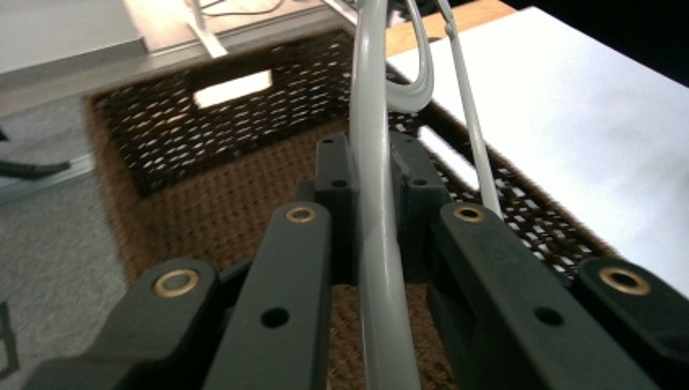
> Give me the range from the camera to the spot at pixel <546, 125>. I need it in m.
About 0.49 m
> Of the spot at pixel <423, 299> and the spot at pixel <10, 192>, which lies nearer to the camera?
The spot at pixel <423, 299>
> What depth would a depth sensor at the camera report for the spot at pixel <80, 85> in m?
About 1.43 m
